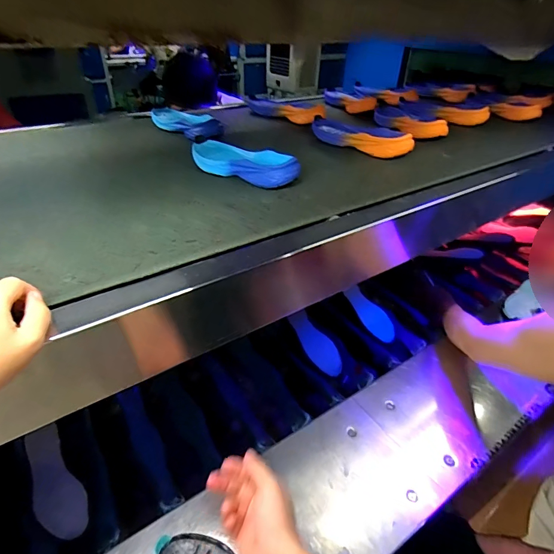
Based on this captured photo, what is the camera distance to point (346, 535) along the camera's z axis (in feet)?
1.854

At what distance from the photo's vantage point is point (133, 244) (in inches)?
17.91

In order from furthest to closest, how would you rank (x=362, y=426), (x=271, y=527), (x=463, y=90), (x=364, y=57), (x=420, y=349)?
(x=364, y=57)
(x=463, y=90)
(x=420, y=349)
(x=362, y=426)
(x=271, y=527)

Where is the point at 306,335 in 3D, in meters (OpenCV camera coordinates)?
(0.067, 0.135, 0.856)

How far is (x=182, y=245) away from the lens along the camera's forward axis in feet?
1.486

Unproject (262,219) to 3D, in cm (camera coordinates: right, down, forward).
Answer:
(-2.0, -7.9, 51.1)

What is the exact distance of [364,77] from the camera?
5.119 feet

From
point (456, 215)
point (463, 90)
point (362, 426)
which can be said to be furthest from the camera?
point (463, 90)

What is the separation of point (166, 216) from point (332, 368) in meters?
0.522

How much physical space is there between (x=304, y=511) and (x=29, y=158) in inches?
30.06

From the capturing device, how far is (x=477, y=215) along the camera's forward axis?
2.568ft

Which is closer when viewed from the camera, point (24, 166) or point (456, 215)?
point (24, 166)

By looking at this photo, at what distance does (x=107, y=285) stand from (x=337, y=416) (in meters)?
0.505

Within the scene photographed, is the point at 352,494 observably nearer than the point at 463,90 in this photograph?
Yes

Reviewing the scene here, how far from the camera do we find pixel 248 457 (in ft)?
1.325

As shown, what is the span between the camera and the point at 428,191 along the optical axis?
0.597 m

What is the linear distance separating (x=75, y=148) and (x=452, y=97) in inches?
44.75

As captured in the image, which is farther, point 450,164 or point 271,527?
point 450,164

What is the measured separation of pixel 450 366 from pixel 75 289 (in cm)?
81.4

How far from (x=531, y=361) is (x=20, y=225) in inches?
30.96

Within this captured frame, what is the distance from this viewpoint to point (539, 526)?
603 mm

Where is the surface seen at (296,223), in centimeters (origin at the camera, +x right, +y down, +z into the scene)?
(2.6, -7.3, 50.8)

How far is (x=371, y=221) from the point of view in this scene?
51.0cm
